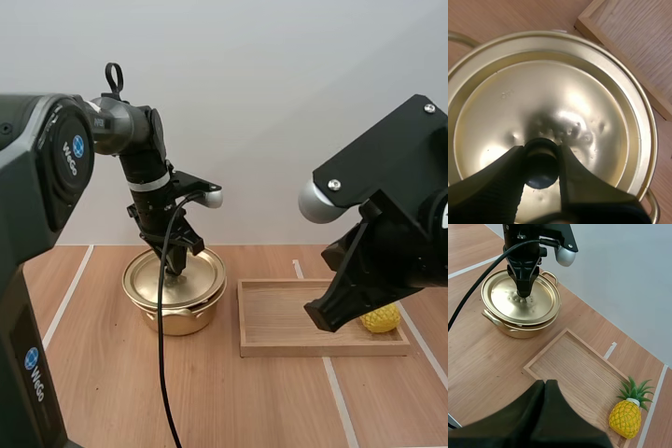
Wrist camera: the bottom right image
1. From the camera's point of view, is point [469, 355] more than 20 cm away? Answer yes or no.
Yes
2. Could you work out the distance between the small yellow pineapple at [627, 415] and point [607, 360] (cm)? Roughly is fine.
Estimated: 14 cm.
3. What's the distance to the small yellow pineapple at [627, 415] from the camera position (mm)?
340 mm.
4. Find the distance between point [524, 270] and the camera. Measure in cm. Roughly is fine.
Looks like 30 cm.
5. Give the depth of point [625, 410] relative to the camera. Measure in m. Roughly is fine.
Close to 0.35 m.
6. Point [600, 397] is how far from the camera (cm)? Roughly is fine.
Roughly 41 cm from the viewpoint.
